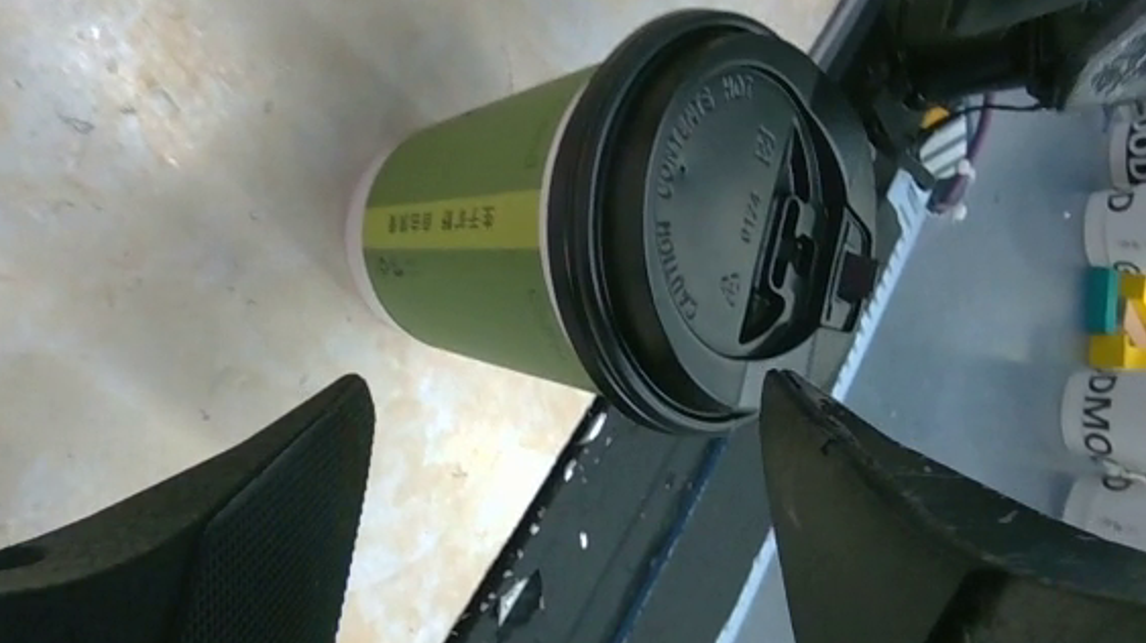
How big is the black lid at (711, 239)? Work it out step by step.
True span ≈ 8.5 cm
Opposite edges: (711, 13), (711, 430)
Apparent span = 430 − 13 = 417 px
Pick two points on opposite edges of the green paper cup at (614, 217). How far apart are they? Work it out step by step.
True span ≈ 8.1 cm
Opposite edges: (551, 83), (715, 431)
Apparent span = √((715 − 551)² + (431 − 83)²) = 385 px
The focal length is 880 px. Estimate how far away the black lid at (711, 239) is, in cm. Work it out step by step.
Distance = focal length × true span / apparent span = 880 × 8.5 / 417 = 17.9 cm
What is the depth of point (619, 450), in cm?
32.6
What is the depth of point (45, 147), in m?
0.197
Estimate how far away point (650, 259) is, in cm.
16.0
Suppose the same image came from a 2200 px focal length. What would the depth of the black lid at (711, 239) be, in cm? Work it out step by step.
Distance = focal length × true span / apparent span = 2200 × 8.5 / 417 = 44.8 cm
